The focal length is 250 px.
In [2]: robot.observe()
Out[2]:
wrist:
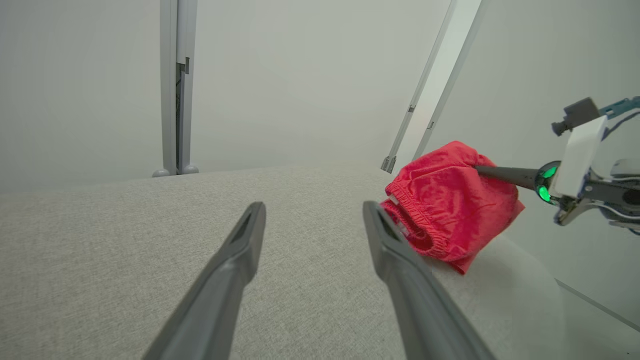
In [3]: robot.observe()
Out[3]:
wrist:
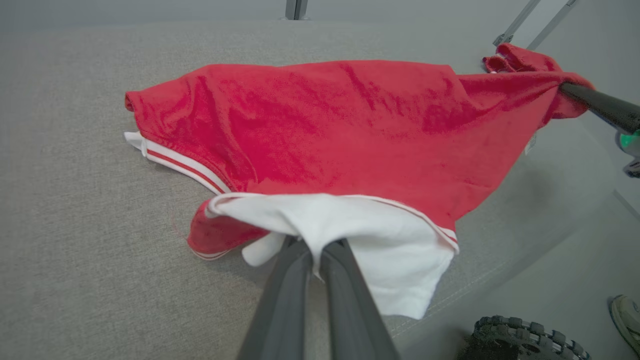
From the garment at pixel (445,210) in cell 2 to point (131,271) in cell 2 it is 33.5 cm.
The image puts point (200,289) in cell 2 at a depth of 6.4 cm.
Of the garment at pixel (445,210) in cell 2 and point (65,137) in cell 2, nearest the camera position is the garment at pixel (445,210) in cell 2.
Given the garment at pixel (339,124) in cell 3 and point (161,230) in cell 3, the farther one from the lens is the garment at pixel (339,124) in cell 3.
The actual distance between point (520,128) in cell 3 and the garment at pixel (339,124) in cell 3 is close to 19.1 cm.
